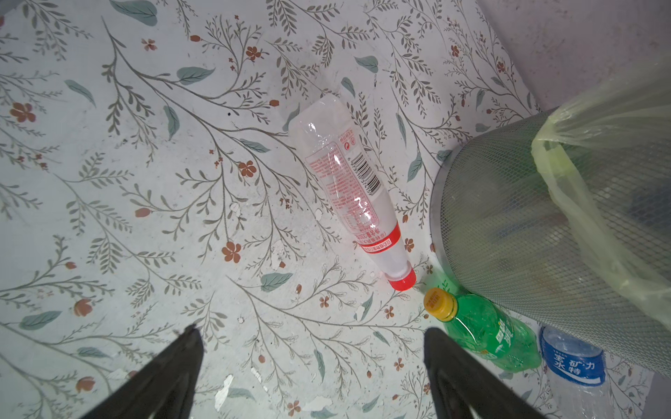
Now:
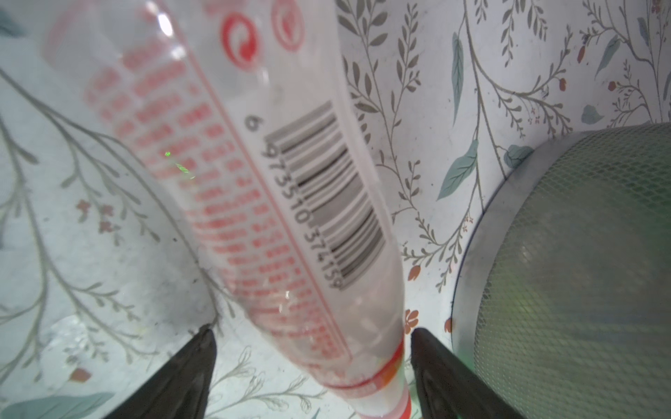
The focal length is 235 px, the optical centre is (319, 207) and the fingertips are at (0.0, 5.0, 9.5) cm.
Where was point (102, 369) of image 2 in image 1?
[288, 262]
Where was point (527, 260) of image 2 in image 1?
[454, 199]
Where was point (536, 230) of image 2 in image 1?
[455, 185]
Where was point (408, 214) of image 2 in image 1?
[395, 190]
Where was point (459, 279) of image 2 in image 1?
[430, 221]
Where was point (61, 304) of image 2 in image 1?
[276, 235]
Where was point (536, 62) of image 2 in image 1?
[439, 112]
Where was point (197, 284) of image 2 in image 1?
[316, 227]
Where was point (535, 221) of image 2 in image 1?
[454, 181]
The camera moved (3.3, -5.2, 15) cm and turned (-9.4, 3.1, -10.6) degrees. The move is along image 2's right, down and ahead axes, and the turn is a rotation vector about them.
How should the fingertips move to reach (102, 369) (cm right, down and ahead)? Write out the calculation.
Match in image 1: (288, 262)
Lens distortion: small
Without the rotation = (288, 262) rotated by (9.4, -3.1, 10.6) degrees = (270, 215)
Disparity in x = 270 - 102 = 168 px
Pixels from centre = 270 - 319 = -49 px
Depth = (focal length * move right - pixels from centre * move ahead) / disparity = (235 * 3.3 - (-49) * 15) / 168 = (775.5 - (-735)) / 168 = 1510.5 / 168 = 9.0 cm
Right of the camera: about -8.3 cm
Down from the camera: about 5.8 cm
From the fingertips = (right, down, depth) - fingertips = (-8.3, 5.8, 9.0) - (0.0, 5.0, 9.5) = (-8.3, 0.8, -0.5) cm
Between the fingers? no
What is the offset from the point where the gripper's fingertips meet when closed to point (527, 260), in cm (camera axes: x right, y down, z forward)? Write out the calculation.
Match in image 1: (454, 199)
Lens distortion: small
Without the rotation = (454, 199) rotated by (9.4, -3.1, 10.6) degrees = (442, 184)
Disparity in x = 442 - 527 = -85 px
Pixels from centre = 442 - 319 = 123 px
Depth = (focal length * move right - pixels from centre * move ahead) / disparity = (235 * 3.3 - 123 * 15) / (-85) = (775.5 - 1845) / (-85) = -1069.5 / (-85) = 12.6 cm
Right of the camera: about 11.3 cm
Down from the camera: about 2.7 cm
From the fingertips = (right, down, depth) - fingertips = (11.3, 2.7, 12.6) - (0.0, 5.0, 9.5) = (11.3, -2.3, 3.1) cm
Between the fingers? no
